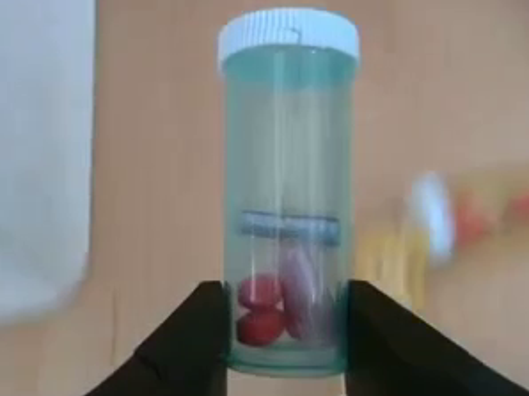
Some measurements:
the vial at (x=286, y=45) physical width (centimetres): 2.1
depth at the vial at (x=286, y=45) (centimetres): 9.4
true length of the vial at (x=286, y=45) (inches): 2.3
